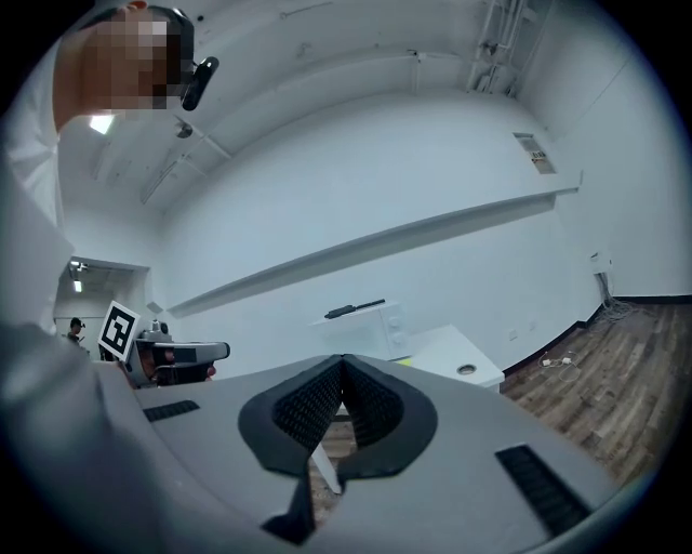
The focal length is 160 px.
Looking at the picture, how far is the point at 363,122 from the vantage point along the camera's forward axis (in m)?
1.231

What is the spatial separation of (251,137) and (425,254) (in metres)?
2.248

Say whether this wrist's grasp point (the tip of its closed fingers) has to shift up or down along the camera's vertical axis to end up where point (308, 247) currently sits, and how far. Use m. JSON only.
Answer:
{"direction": "up", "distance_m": 0.252}

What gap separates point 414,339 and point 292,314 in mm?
983

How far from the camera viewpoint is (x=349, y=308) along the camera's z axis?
0.869 metres

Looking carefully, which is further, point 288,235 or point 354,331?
point 288,235

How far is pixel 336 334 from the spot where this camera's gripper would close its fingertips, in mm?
672

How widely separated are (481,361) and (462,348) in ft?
0.467

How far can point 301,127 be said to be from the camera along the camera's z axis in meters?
1.363

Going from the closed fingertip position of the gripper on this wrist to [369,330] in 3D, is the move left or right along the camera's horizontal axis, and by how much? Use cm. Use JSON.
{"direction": "right", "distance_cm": 11.2}

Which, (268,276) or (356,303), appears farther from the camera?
(268,276)

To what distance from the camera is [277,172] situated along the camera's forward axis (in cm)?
134.7

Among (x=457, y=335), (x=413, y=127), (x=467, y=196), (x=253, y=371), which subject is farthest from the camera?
(x=253, y=371)

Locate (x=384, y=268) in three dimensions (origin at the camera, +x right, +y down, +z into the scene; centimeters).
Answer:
(29.7, -3.6, 123.7)

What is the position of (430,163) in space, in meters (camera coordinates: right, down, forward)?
(0.683, -0.881, 1.084)

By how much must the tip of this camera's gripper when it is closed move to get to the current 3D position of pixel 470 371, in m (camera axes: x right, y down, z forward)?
(0.412, 0.265, 0.300)

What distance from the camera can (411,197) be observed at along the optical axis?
43.09 inches

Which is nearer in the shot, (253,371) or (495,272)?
(495,272)

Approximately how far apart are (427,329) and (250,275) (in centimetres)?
151.1

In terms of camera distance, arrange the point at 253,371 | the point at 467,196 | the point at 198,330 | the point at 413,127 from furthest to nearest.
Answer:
the point at 198,330
the point at 253,371
the point at 413,127
the point at 467,196

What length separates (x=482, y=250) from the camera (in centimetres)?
109.3

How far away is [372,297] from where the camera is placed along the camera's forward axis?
123.5 centimetres

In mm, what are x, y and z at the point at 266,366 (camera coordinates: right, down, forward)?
(-761, 892, 1361)

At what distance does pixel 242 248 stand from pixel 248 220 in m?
0.271

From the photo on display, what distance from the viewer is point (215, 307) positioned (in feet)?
5.059

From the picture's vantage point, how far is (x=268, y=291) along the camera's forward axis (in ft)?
4.642

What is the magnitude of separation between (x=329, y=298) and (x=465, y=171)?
1531 mm
